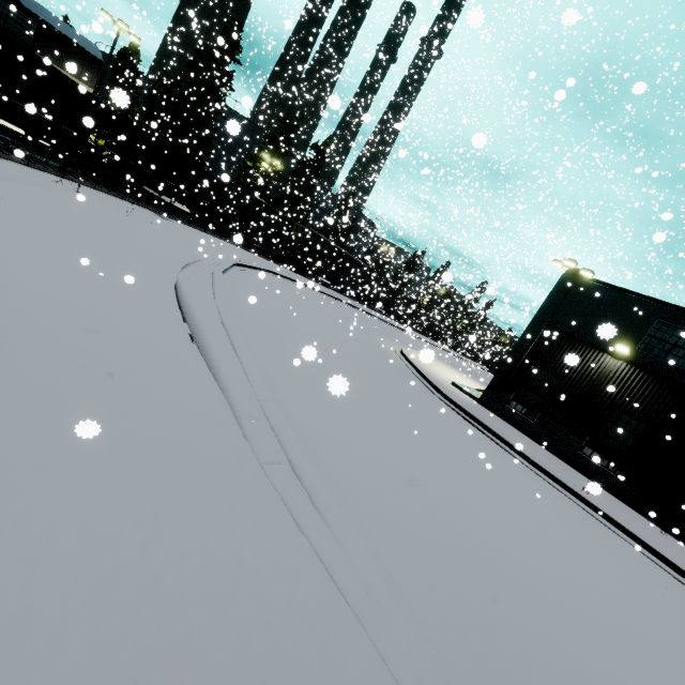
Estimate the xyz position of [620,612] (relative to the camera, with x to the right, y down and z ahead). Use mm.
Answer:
(4717, 4590, 5816)

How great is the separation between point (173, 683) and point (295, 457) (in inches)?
102

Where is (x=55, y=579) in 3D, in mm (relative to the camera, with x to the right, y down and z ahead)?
(-1669, 1377, 1989)

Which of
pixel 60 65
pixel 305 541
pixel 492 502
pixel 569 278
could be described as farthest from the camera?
pixel 60 65

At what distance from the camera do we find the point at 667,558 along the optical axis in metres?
9.59

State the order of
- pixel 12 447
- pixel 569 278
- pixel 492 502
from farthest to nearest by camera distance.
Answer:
pixel 569 278 > pixel 492 502 > pixel 12 447

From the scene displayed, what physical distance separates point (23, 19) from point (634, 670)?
1696 inches

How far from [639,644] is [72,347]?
904 centimetres

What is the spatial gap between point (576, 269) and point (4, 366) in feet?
84.6

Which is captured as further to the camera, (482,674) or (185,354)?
(185,354)

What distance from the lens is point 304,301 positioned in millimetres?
21703

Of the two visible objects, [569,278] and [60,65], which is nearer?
[569,278]

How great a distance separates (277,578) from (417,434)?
6.69 metres

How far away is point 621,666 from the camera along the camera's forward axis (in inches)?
177

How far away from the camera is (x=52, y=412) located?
10.1 feet

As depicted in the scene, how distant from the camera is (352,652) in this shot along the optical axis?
8.24ft

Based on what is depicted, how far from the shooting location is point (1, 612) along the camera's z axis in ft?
5.75

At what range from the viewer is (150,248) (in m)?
11.2

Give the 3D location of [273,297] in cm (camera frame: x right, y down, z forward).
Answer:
(-342, -225, 1695)

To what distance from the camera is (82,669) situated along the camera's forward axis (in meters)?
1.72

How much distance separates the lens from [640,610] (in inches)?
248

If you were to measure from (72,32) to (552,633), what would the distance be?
159 ft
